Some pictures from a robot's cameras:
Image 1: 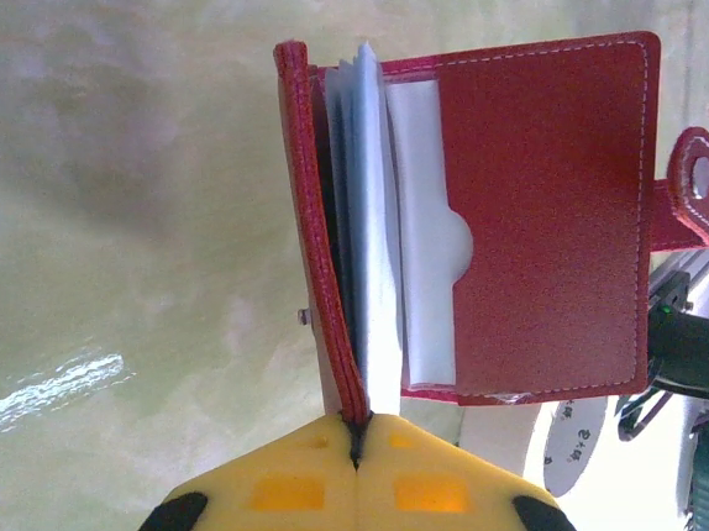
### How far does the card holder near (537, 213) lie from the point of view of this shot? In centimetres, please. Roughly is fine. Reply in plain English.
The estimated depth of the card holder near (537, 213) from the camera is 13 cm.

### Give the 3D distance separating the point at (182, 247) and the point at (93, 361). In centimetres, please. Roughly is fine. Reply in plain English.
distance from the point at (182, 247) to the point at (93, 361) is roughly 4 cm

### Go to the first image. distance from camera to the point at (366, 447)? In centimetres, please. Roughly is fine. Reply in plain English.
The photo places the point at (366, 447) at a depth of 8 cm.

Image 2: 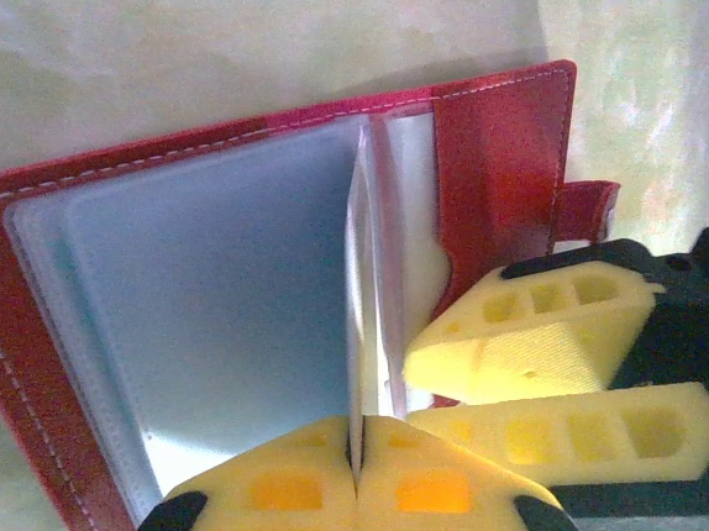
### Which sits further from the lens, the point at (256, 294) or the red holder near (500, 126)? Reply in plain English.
As for the red holder near (500, 126) and the point at (256, 294), the farther away is the red holder near (500, 126).

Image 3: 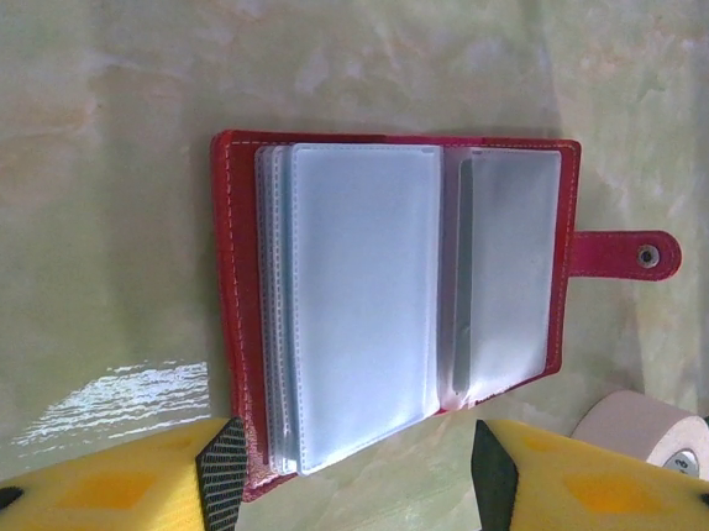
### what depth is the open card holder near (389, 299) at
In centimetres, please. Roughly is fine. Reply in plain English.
Along the camera's viewing axis, the open card holder near (389, 299) is 15 cm out.

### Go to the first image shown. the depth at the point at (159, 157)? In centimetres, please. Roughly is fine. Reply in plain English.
The distance from the camera to the point at (159, 157) is 12 cm.

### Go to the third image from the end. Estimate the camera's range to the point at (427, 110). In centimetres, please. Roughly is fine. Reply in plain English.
The point at (427, 110) is at a depth of 13 cm.

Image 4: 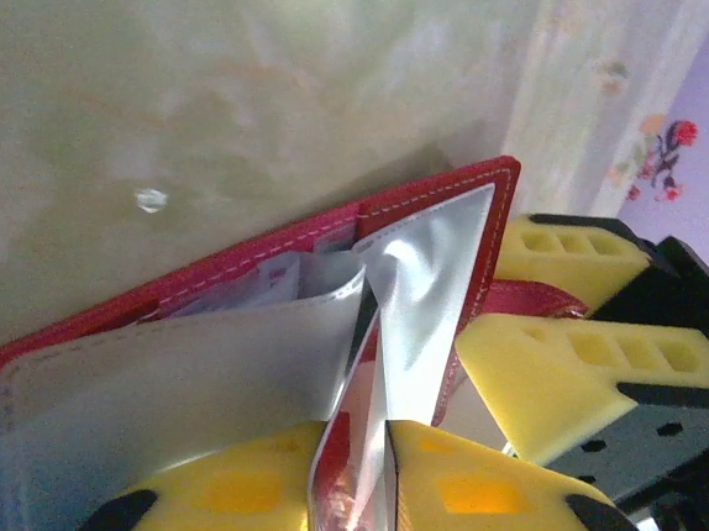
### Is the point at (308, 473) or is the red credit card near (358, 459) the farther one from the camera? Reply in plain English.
Out of the point at (308, 473) and the red credit card near (358, 459), the one further from the camera is the red credit card near (358, 459).

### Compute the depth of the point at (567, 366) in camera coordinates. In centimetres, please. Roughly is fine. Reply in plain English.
Seen from the camera, the point at (567, 366) lies at a depth of 12 cm.

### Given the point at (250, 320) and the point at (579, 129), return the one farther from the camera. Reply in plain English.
Of the pair the point at (250, 320) and the point at (579, 129), the one farther out is the point at (579, 129).

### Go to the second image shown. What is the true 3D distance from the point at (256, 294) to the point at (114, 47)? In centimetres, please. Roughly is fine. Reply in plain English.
The vector from the point at (256, 294) to the point at (114, 47) has a length of 5 cm.

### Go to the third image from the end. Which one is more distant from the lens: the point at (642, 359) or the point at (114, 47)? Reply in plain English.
Comparing how far the point at (642, 359) and the point at (114, 47) are from the camera, the farther is the point at (642, 359).

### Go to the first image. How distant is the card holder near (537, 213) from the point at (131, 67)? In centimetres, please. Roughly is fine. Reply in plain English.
The real-world distance between the point at (131, 67) and the card holder near (537, 213) is approximately 11 cm.

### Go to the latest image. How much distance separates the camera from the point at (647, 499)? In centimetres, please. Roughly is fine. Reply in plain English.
The distance from the camera to the point at (647, 499) is 15 cm.

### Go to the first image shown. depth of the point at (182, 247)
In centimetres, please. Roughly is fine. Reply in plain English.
Looking through the camera, the point at (182, 247) is about 13 cm away.

